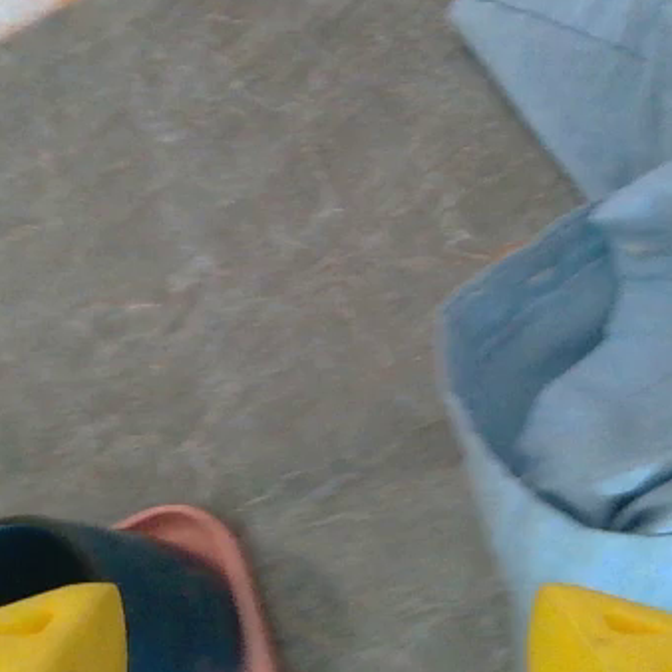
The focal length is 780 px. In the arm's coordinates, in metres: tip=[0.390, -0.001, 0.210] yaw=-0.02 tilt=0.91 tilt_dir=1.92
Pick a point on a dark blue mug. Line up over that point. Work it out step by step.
Dark blue mug: at (185, 653)
Going straight down, the gripper lands at: (570, 628)
Error right in the image ≈ -0.114 m
Error up in the image ≈ -0.007 m
Image right, in the arm's axes = (cos(yaw), sin(yaw)) = (cos(-0.02), sin(-0.02)) = (1.000, -0.020)
Image up, in the arm's axes = (-sin(yaw), cos(yaw)) = (0.020, 1.000)
Move = error right * image right + error up * image up = -0.114 * (1.000, -0.020) + (-0.007) * (0.020, 1.000) = (-0.114, -0.005) m
Goal = tip + move = (0.390, -0.001) + (-0.114, -0.005) = (0.276, -0.006) m
Length of the move = sqrt((-0.114)^2 + (-0.005)^2) = 0.114 m
Lined up before the move (within 0.02 m)? 0.114 >= 0.02, so no
